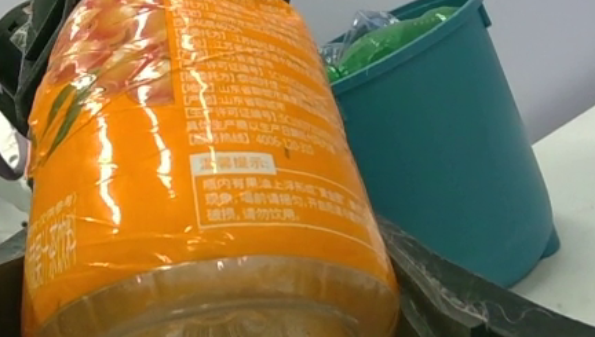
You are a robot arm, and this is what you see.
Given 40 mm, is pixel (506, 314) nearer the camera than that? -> No.
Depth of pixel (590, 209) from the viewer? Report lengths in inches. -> 26.5 in.
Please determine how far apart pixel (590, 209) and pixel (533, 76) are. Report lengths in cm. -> 28.7 cm.
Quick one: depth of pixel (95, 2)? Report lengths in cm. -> 11.3 cm.
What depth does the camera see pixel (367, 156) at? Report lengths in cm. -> 53.8 cm.
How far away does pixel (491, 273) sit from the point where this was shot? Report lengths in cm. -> 58.7 cm.
